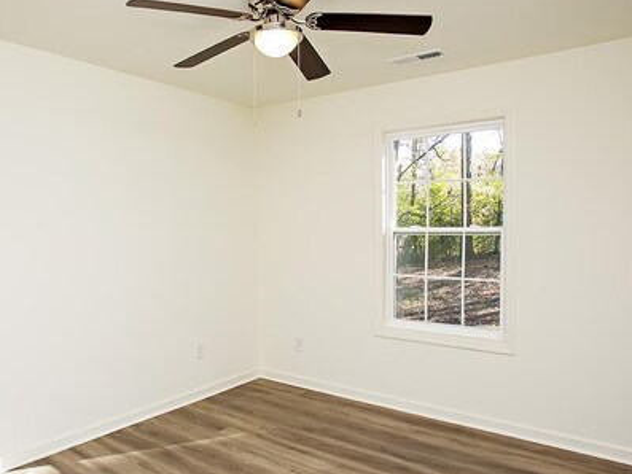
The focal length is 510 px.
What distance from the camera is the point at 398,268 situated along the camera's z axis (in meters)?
4.18

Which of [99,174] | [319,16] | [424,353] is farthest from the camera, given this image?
[424,353]

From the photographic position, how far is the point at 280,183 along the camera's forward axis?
15.2 ft

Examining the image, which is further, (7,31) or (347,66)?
(347,66)

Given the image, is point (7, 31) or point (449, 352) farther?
point (449, 352)

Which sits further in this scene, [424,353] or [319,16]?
[424,353]

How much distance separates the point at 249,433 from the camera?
3457mm

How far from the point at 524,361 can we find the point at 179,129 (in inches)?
118

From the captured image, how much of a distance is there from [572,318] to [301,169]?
231 cm

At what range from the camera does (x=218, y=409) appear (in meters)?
3.89

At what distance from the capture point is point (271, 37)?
2.11 m

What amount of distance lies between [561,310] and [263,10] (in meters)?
2.61

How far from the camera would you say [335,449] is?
129 inches

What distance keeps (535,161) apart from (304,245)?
1885 mm

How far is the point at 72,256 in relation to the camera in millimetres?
3178

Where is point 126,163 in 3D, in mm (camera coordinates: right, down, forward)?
(-1365, -531, 3524)

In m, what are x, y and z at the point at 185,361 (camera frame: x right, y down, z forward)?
(-1.06, 1.01, 4.00)

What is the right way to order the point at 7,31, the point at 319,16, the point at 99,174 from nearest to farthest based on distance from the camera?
the point at 319,16, the point at 7,31, the point at 99,174

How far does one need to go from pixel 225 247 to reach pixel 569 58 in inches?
111

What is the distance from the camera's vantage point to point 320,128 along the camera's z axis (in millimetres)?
4368

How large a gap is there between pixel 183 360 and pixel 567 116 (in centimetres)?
319

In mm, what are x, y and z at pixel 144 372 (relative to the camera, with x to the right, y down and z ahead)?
(-1287, 1016, 3653)

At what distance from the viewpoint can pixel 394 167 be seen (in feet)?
13.6
